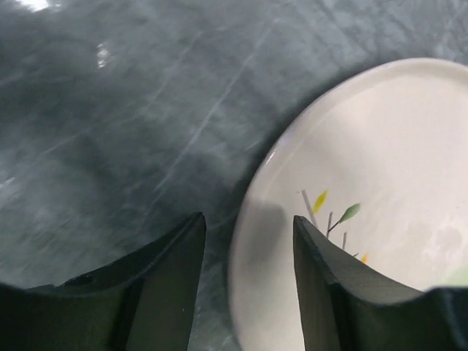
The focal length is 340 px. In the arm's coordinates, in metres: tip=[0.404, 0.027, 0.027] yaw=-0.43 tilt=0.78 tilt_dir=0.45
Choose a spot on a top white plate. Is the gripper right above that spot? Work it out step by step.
Top white plate: at (419, 141)
Where the gripper would land: (239, 215)
Offset right in the picture ≈ 0.106 m
Offset up in the picture ≈ 0.029 m
Picture right, in the arm's axes = (cos(yaw), sin(yaw)) = (cos(-0.43), sin(-0.43)) = (0.909, -0.417)
Picture up, in the arm's axes = (-sin(yaw), cos(yaw)) = (0.417, 0.909)
Move = offset right * picture right + offset up * picture up = 0.106 * (0.909, -0.417) + 0.029 * (0.417, 0.909) = (0.108, -0.018) m
New position = tip + move = (0.404, 0.027) + (0.108, -0.018) = (0.512, 0.009) m
Distance to move = sqrt(0.108^2 + (-0.018)^2) = 0.109 m
Lined up (within 0.02 m)? 0.109 >= 0.02, so no
